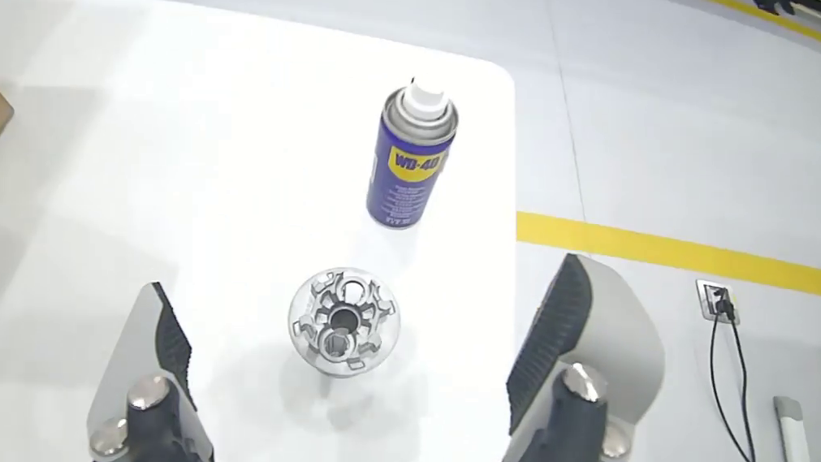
(1) What does the can located at (417, 119) measure across?
Solution: About 4.3 centimetres.
(2) From the camera, how far is the can located at (417, 119)?
Solution: About 21.1 centimetres.
